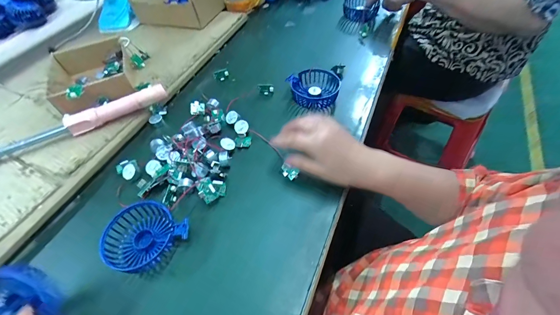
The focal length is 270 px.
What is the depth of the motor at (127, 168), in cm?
44.3
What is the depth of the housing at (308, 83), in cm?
51.8
